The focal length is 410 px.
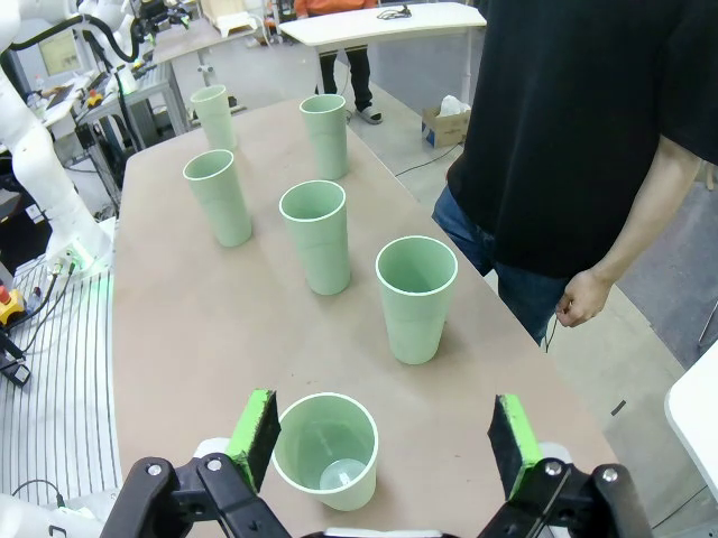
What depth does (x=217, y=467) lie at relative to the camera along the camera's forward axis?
0.304ft

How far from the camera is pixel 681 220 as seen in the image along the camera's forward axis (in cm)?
158.9

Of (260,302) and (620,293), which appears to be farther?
(620,293)

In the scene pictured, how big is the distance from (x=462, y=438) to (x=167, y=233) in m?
0.751

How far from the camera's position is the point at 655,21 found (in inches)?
11.84

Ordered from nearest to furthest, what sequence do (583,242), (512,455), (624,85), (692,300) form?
(512,455) → (624,85) → (583,242) → (692,300)

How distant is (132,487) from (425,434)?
41.6cm

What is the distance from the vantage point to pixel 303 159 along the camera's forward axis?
2.992 feet

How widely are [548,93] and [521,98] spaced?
0.201ft

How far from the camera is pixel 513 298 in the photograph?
2.418 feet

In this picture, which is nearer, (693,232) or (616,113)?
(616,113)

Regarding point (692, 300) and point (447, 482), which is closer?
point (447, 482)

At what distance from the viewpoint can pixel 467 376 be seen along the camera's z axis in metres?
0.482

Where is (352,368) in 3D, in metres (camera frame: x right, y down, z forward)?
(0.005, 0.117, 0.533)

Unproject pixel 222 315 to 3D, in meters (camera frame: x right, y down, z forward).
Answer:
(-0.208, 0.060, 0.655)

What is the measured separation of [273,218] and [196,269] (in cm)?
18.0

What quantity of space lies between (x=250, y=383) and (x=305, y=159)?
55.3 cm

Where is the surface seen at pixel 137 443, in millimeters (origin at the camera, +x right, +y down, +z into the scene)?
(-317, 246, 526)

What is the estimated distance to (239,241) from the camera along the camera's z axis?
757mm

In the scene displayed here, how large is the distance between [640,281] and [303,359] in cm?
162.0

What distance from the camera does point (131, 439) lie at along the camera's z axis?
0.532 metres

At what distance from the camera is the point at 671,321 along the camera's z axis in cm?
132.0

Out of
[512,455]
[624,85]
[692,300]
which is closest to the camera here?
[512,455]
